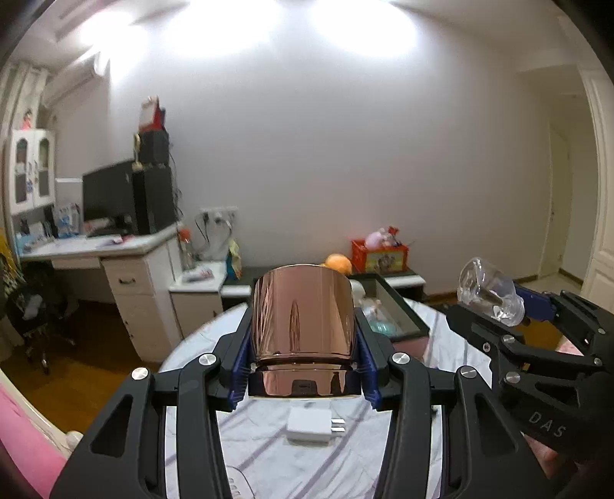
If image x increased to the left instead, would the x of the shiny copper-coloured cup near 303,326 minus the x of the bottle near 188,264 be positive or negative?
(A) negative (B) positive
-> A
If I put my fingers on the right side of the white charger plug near 307,425, from the camera's view, are they between the white charger plug near 307,425 and the bottle near 188,264?
(A) yes (B) no
-> B
Suppose the bottle near 188,264 and the white charger plug near 307,425 traded spots. Would the bottle near 188,264 then be farther from the camera than the white charger plug near 307,425?
(A) yes (B) no
-> B
A list sorted from nearest to farthest from the camera puts the bottle near 188,264 before the white charger plug near 307,425. Is that order wrong or correct?
(A) wrong (B) correct
-> A
